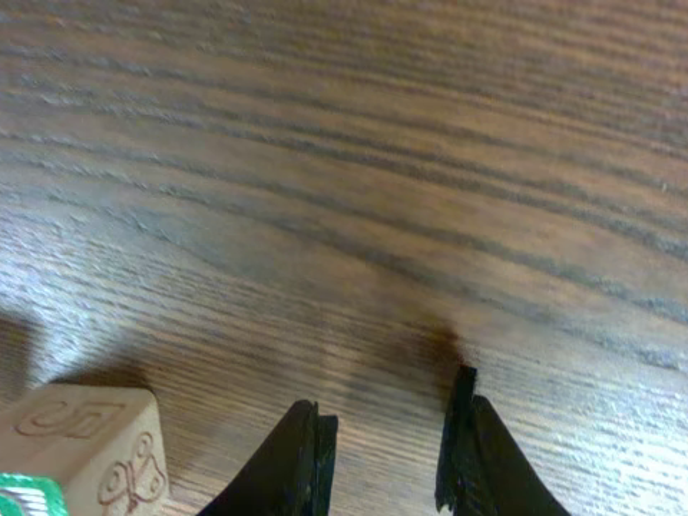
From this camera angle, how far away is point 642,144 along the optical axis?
0.263ft

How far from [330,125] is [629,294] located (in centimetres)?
6.6

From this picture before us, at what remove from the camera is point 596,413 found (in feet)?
0.308

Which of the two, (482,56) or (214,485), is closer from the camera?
(482,56)

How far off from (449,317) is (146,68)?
77 mm

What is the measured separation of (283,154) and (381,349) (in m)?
0.045

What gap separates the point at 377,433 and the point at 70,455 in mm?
60

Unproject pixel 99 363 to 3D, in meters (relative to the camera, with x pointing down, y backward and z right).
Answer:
(0.024, -0.110, -0.057)

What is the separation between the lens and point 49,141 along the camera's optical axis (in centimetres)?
9.8

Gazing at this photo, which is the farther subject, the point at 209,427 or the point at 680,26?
the point at 209,427

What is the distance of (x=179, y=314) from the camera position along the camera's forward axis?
10.3 cm

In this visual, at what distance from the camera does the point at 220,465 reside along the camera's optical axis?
11.1cm

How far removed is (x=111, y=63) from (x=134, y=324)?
0.055 m

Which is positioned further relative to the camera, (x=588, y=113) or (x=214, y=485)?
(x=214, y=485)

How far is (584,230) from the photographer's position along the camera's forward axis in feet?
0.280

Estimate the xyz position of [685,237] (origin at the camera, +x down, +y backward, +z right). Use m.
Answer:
(-0.004, -0.083, 0.063)

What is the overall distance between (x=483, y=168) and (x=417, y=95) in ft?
0.059

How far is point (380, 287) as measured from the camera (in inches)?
3.71

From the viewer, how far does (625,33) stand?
0.076 meters

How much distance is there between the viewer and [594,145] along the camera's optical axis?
0.082 m

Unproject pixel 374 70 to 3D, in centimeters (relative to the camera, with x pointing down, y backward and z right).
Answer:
(-3.4, -8.4, 0.6)
